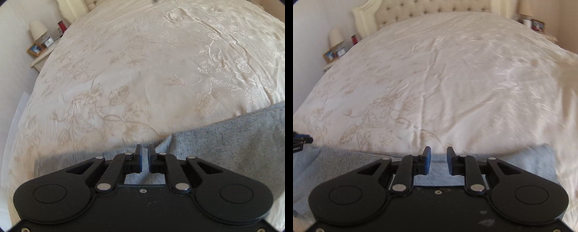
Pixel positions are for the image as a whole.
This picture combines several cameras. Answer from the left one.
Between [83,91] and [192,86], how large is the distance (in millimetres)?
277

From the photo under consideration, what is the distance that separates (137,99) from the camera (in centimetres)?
27.7

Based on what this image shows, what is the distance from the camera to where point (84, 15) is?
0.906 meters

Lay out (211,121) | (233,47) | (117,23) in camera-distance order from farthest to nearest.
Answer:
1. (117,23)
2. (233,47)
3. (211,121)

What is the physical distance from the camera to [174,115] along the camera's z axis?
9.46 inches

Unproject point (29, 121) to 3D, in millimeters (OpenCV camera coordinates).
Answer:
(-410, 17, 344)

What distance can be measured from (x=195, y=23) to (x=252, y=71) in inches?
13.00

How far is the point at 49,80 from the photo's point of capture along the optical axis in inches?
17.75

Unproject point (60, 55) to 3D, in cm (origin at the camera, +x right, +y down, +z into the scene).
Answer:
(-46.4, -34.5, 58.0)

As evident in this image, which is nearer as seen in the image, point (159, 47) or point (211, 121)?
point (211, 121)

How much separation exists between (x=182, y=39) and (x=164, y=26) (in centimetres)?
15.3

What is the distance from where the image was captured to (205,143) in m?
0.204

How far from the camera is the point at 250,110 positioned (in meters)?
0.206

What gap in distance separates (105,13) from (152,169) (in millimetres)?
1107

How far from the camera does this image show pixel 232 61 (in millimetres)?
273

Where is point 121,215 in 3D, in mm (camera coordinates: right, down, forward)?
(-9, 41, 43)

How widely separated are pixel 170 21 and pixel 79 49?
443 mm

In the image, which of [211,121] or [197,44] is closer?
[211,121]

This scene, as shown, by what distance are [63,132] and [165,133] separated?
0.244 metres

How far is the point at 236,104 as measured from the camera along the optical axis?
0.219m

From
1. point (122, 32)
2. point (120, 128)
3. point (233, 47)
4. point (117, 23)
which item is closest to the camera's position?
point (120, 128)

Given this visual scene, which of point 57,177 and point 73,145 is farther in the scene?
point 73,145

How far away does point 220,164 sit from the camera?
0.182 m
